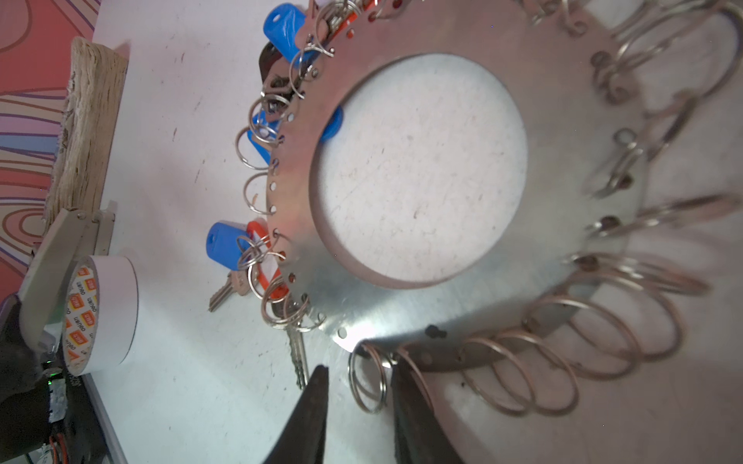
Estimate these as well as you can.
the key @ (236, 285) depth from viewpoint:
5.8 inches
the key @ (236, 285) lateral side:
left
